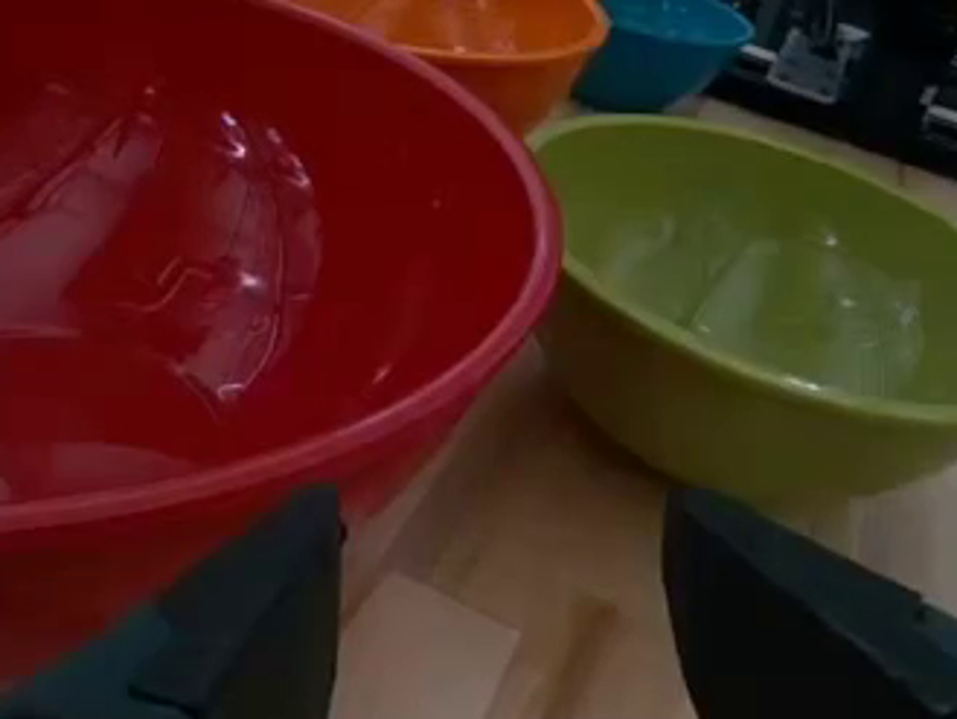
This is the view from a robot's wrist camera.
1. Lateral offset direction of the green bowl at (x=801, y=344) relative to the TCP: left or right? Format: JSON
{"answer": "right"}
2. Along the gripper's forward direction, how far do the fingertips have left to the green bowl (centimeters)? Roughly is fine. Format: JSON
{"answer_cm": 25}
